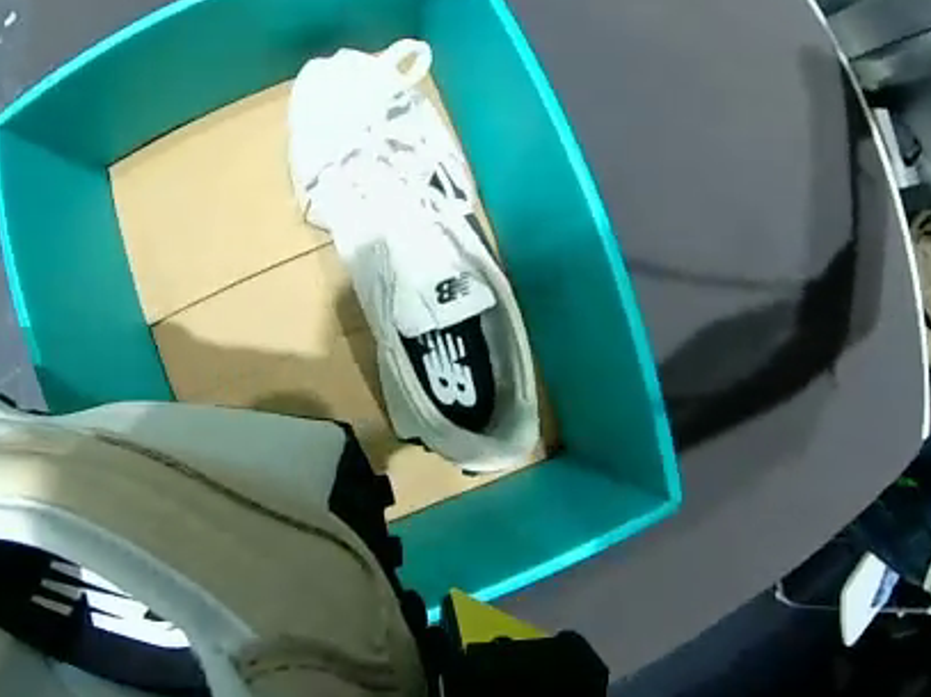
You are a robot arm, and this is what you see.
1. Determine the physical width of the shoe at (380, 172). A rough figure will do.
About 74 millimeters.
